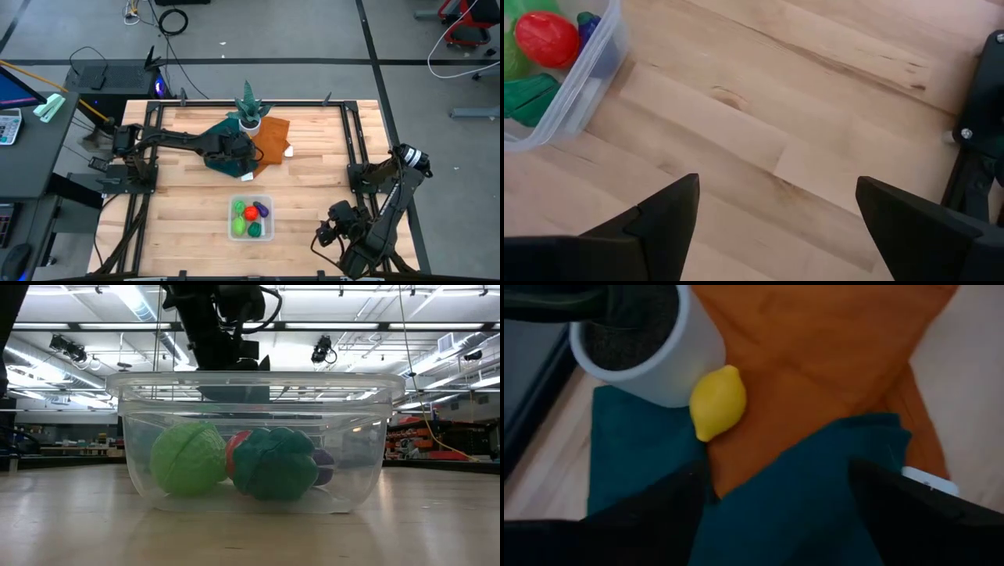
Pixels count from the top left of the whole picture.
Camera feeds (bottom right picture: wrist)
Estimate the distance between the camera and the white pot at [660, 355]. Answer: Somewhere near 0.165 m.
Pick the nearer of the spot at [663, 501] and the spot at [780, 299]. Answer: Pretty sure it's the spot at [663, 501].
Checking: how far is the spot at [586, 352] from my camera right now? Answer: Roughly 0.182 m from the viewpoint.
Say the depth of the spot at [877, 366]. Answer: The depth is 0.179 m.
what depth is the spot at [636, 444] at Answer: 0.238 m from the camera.
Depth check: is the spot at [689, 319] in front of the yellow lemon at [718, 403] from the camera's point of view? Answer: Yep.
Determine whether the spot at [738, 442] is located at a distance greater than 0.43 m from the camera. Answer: Nope.
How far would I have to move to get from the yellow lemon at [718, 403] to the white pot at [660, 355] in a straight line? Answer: Estimated: 0.052 m.
